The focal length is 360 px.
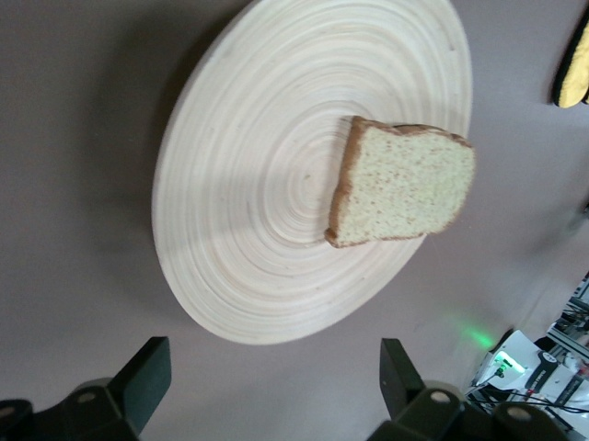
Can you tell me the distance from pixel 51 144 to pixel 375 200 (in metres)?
0.243

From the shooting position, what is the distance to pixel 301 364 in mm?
452

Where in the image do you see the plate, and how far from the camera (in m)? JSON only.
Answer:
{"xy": [249, 202], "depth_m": 0.267}

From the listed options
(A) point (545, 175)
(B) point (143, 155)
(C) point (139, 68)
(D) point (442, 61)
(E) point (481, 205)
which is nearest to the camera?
(C) point (139, 68)

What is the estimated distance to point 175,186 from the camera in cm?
19.9

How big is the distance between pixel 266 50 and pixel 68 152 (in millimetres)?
124

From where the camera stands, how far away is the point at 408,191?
0.331 metres

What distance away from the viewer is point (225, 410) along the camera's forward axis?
1.312ft

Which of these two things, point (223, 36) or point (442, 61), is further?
point (442, 61)

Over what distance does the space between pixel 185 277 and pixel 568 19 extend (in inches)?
21.62

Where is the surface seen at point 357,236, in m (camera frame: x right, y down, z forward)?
(0.056, 0.011, 0.333)

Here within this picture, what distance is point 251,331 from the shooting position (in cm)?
30.1

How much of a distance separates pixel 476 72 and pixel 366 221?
0.712ft

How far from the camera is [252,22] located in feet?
0.591

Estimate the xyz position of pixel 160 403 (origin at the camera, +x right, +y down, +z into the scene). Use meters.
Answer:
(-0.129, 0.169, 0.333)

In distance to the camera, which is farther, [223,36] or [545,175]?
[545,175]

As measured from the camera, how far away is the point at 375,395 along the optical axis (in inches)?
26.13

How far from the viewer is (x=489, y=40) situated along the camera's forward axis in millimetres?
372
